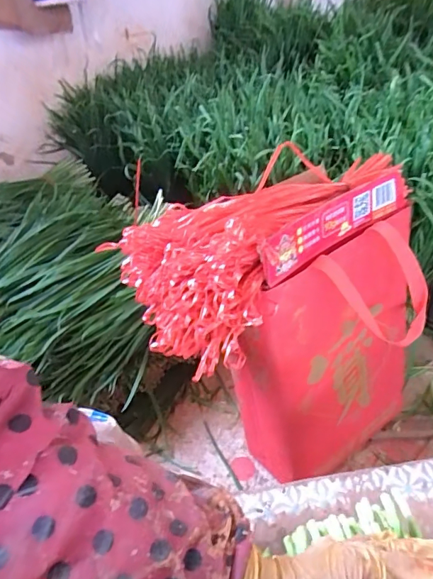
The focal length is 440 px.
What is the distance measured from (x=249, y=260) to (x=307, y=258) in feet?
0.305

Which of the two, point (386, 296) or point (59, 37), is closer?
point (386, 296)

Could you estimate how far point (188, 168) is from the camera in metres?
0.914

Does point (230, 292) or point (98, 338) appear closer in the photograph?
point (230, 292)

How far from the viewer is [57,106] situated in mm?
1158

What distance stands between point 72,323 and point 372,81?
769mm

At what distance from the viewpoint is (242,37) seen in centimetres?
116.6

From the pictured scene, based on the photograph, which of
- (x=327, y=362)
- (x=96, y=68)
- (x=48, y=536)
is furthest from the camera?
(x=96, y=68)

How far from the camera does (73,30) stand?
3.474 feet

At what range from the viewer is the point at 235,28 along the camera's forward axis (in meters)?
1.217

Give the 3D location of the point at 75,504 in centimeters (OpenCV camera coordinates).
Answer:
(-7.9, 12.1, 24.9)

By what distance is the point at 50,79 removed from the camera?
1.125 m

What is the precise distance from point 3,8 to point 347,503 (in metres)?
1.091

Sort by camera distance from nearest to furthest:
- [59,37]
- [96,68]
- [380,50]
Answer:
[380,50] < [59,37] < [96,68]

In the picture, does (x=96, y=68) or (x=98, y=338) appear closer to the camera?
(x=98, y=338)

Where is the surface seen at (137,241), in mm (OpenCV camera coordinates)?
(-91, -55, 512)

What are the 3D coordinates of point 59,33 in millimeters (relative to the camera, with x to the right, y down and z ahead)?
(-371, -605, 1064)

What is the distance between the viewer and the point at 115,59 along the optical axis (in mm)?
1171

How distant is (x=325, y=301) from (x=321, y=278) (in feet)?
0.135

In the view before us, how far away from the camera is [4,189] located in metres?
1.107

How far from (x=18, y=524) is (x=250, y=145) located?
69.7 cm

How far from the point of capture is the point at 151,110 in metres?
0.993

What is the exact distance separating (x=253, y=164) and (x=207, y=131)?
165mm
